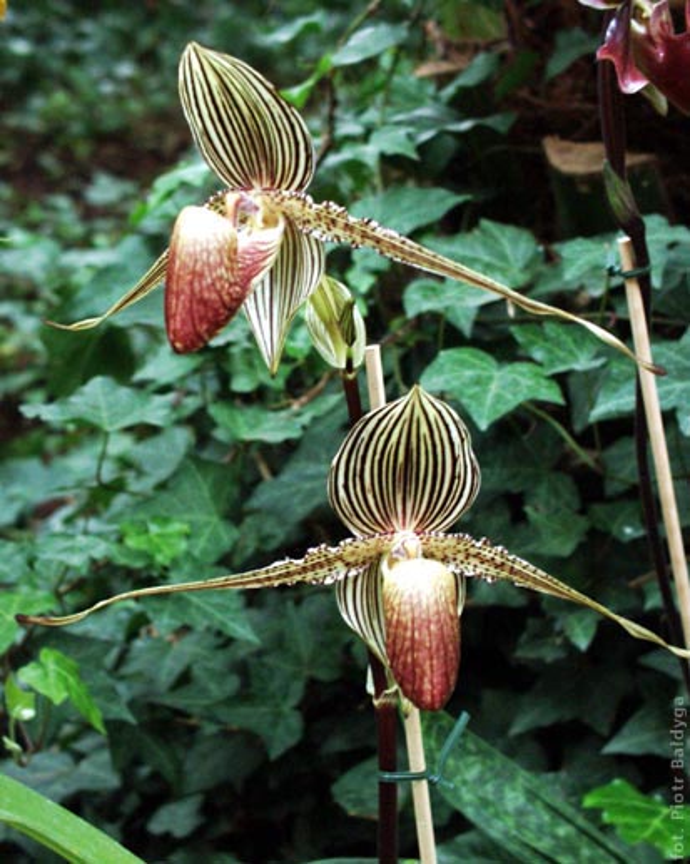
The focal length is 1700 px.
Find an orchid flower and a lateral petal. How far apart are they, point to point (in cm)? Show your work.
Orchid flower: pixel (400, 547), depth ≈ 63.9 cm
Lateral petal: pixel (254, 579), depth ≈ 62.5 cm
Offset in the image plane ≈ 5.5 cm
Depth offset = 63.9 − 62.5 = 1.4 cm
Straight-line distance = √(offset in the image plane² + depth offset²) = √(5.5² + 1.4²) = 5.7 cm
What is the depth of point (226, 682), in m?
0.933
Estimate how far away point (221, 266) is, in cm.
59.8
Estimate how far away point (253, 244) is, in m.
0.627
